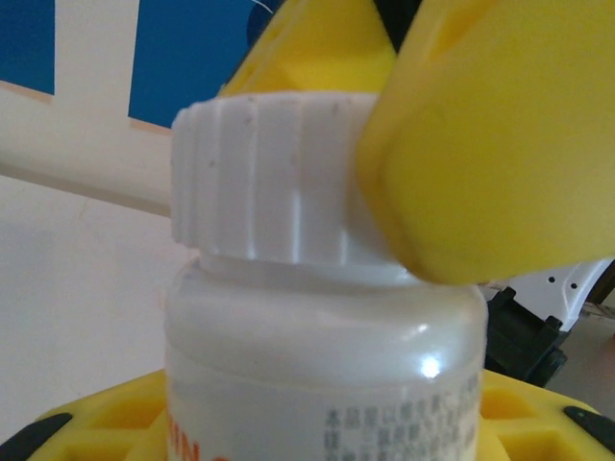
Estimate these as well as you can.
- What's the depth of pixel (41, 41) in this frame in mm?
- Its depth is about 544 mm.
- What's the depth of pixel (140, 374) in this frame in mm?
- Its depth is about 354 mm.
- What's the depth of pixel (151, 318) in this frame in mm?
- Its depth is about 416 mm.
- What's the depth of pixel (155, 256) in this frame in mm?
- Its depth is about 513 mm.
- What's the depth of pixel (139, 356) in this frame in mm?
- Its depth is about 369 mm.
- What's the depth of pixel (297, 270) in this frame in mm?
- Its depth is about 48 mm.
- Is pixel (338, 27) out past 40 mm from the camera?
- yes
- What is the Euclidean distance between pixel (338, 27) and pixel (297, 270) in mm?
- Looks like 60 mm.
